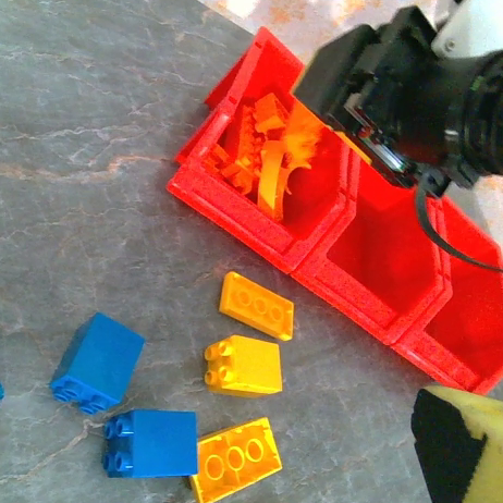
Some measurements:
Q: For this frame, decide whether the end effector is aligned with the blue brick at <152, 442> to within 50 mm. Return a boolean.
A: False
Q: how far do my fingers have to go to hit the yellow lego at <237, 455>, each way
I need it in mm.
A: Right: 23 mm, down: 149 mm and forward: 108 mm
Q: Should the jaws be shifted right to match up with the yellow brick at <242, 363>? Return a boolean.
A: True
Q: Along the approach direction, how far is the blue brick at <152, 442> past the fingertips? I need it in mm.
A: About 85 mm
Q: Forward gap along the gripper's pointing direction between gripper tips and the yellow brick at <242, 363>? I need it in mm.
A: About 146 mm
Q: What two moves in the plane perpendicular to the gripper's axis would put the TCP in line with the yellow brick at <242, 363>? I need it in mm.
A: Right: 27 mm and down: 110 mm
